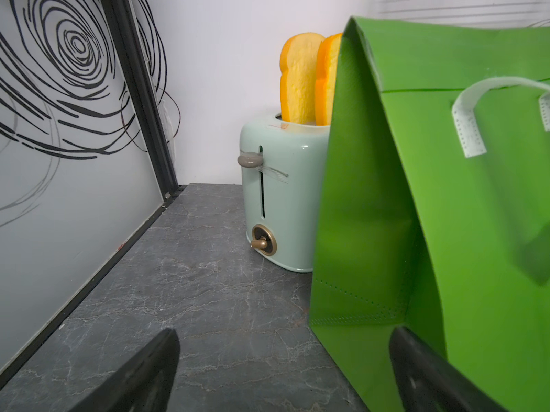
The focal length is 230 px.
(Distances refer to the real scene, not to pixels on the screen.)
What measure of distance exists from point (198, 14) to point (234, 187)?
299mm

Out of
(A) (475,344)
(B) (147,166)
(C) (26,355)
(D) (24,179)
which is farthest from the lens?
(B) (147,166)

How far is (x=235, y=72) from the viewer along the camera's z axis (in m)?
0.454

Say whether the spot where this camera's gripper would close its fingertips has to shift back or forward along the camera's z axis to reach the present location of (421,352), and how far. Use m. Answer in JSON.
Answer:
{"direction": "back", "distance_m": 0.020}

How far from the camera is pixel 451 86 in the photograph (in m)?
0.116

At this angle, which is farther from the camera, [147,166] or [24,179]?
[147,166]

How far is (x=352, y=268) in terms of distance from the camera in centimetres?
17.1

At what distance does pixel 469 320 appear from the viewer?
9.6 cm

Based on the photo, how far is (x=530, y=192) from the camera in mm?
132

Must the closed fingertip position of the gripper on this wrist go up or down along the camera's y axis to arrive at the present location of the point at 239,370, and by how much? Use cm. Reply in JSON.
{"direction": "down", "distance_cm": 8.7}

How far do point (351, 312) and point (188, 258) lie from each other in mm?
228

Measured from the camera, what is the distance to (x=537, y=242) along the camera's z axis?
125 mm

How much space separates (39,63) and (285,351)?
429 millimetres

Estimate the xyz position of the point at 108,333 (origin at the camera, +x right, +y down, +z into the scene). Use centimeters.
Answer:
(-17.0, 12.3, 24.0)

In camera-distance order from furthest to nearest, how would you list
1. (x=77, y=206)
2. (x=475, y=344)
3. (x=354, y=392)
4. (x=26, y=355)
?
(x=77, y=206) > (x=26, y=355) > (x=354, y=392) > (x=475, y=344)

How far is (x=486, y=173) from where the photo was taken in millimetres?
118

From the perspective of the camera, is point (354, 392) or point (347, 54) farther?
point (354, 392)

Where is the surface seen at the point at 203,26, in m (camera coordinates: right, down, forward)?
(-0.129, -0.306, 0.427)

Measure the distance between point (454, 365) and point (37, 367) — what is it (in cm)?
32.8

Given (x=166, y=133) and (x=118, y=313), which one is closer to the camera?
(x=118, y=313)

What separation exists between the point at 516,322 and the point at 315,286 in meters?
0.122

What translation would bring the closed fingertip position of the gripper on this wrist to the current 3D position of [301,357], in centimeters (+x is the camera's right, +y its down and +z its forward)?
(2.1, 8.1, 11.9)

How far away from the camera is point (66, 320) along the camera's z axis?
0.837 ft

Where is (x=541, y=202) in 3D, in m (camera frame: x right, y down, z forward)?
(0.162, -0.002, 0.135)

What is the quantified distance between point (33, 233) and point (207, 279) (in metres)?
0.215

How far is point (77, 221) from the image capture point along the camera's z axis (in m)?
0.343

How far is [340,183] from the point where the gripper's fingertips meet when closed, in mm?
88
